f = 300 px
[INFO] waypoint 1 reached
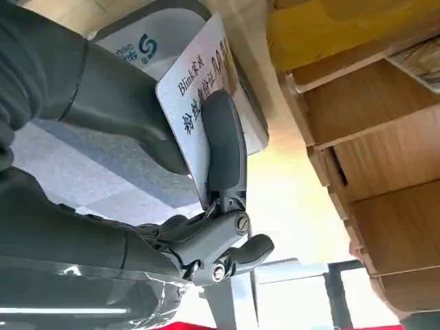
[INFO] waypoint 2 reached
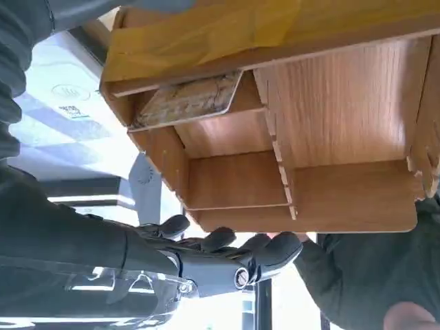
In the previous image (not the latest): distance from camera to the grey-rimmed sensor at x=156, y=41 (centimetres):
14.6
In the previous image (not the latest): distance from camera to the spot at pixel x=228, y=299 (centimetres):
118.9
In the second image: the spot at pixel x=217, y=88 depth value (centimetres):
15.7
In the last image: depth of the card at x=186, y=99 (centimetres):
15.8
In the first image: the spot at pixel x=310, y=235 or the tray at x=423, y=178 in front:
tray at x=423, y=178
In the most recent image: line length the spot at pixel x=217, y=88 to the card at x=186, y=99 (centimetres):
1.7
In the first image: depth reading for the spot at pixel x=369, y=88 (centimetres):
13.3
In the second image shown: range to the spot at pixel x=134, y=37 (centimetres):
19.7
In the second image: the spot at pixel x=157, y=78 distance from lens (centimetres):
18.1
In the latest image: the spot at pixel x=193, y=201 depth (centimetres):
28.1
